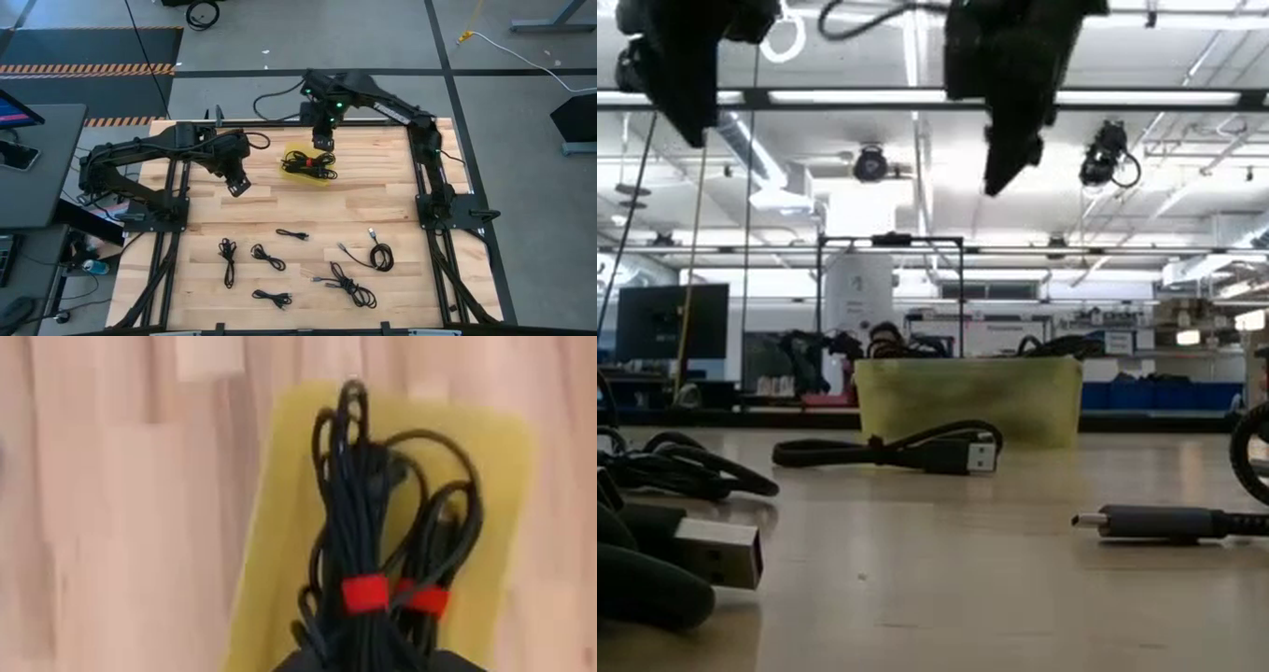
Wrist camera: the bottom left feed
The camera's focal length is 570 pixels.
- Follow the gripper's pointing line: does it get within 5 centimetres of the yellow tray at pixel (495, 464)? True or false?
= false
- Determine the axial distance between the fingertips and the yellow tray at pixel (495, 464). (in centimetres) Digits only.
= 24.2
